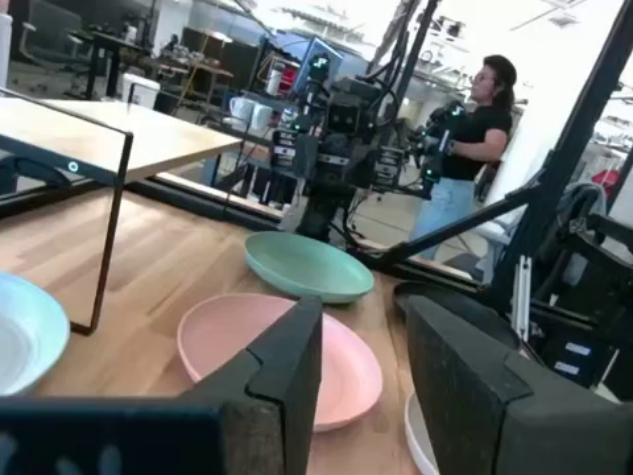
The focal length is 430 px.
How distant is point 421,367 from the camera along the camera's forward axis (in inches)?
3.60

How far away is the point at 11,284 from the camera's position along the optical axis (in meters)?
0.366

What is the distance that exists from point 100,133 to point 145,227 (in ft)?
0.722

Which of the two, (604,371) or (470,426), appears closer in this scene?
(470,426)

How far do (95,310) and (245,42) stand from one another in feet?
13.627

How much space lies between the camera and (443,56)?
13.360ft

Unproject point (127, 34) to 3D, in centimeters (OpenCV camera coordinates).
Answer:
(-177.1, -189.7, 404.9)

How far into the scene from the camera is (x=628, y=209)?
6.878 feet

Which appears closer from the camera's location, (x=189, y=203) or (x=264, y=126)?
(x=189, y=203)

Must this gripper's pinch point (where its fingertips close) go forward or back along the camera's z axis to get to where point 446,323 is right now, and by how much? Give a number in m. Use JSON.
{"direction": "back", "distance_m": 0.023}

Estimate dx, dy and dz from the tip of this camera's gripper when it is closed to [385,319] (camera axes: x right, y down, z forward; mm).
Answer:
(83, 95, 482)

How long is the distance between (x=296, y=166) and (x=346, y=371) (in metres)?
0.284

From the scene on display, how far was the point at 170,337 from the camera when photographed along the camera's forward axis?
1.353ft

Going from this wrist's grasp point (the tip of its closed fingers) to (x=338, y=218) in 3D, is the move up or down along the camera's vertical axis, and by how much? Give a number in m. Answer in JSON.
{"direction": "up", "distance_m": 0.055}

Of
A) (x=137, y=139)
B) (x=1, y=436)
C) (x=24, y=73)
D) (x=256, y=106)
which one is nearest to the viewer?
(x=1, y=436)

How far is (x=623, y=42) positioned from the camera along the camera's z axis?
60.7 cm

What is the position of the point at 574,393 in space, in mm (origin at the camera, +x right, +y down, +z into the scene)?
(37, 22, 59)

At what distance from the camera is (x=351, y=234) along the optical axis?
0.865 metres

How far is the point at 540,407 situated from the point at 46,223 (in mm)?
620

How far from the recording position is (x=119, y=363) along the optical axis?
0.357 m

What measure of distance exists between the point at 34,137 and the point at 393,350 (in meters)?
0.423

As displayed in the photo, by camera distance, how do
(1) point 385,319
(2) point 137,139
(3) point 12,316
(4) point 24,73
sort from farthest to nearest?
(4) point 24,73 > (1) point 385,319 > (2) point 137,139 > (3) point 12,316

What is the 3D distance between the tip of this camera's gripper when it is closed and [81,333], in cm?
35.4

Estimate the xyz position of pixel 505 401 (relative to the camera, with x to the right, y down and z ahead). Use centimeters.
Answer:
(2.7, 2.3, 5.8)

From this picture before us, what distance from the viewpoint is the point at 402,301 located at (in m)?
0.643

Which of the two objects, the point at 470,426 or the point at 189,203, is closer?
the point at 470,426

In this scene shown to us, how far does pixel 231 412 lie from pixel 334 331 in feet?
1.495
